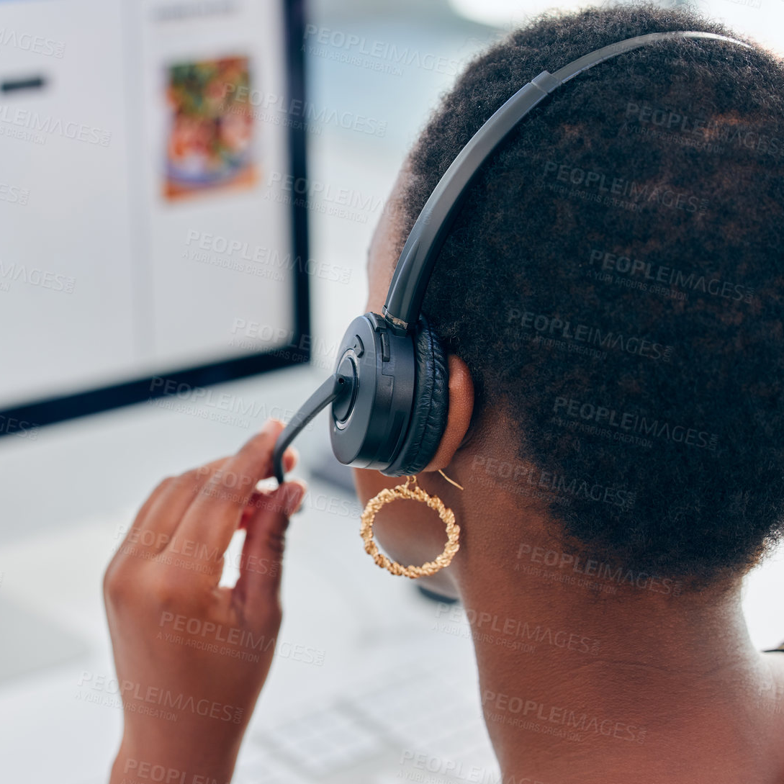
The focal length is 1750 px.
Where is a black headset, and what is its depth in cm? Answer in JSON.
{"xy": [403, 341], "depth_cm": 67.1}
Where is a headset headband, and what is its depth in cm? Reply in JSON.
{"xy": [471, 163], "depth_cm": 64.4}
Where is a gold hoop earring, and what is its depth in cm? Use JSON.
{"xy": [417, 497], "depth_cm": 71.9}
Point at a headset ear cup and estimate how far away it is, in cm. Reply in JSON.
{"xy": [425, 405], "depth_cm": 66.3}
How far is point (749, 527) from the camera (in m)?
0.667
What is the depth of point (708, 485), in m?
0.652
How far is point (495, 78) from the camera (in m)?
0.682
